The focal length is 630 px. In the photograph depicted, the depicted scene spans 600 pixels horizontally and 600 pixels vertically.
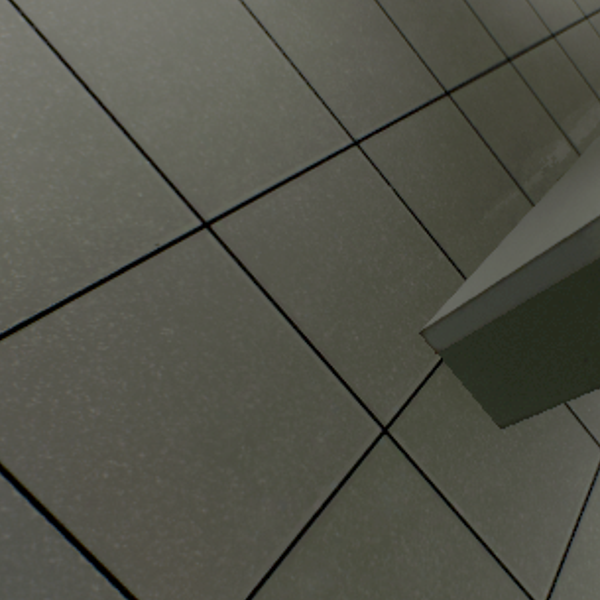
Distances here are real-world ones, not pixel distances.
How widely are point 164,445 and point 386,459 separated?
406 millimetres

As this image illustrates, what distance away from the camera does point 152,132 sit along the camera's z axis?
48.8 inches

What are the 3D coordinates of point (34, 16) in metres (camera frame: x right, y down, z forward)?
(-0.43, -0.48, 1.23)

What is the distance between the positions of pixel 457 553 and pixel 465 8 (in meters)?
1.82

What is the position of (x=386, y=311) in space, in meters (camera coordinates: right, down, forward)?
(0.19, 0.03, 1.33)

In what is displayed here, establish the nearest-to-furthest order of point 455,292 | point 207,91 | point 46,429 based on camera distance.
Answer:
point 46,429 → point 207,91 → point 455,292

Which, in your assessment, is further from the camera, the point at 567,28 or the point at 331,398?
the point at 567,28

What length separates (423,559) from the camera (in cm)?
110

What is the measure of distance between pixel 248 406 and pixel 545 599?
73cm

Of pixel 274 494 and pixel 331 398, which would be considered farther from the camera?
pixel 331 398

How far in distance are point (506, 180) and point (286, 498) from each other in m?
1.22

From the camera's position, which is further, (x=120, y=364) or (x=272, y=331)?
(x=272, y=331)

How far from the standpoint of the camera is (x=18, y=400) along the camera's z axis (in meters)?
0.92

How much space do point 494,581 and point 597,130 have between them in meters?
1.88

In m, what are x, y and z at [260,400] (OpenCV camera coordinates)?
(-0.06, 0.17, 1.09)

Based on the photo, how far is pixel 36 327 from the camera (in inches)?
38.6

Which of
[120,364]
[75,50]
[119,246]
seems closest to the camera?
[120,364]

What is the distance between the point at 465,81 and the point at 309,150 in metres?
0.79

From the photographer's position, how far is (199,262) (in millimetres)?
1160

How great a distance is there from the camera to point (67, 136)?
3.77 feet

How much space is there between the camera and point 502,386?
128 centimetres

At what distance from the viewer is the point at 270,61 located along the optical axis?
1498 mm

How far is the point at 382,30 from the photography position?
181cm
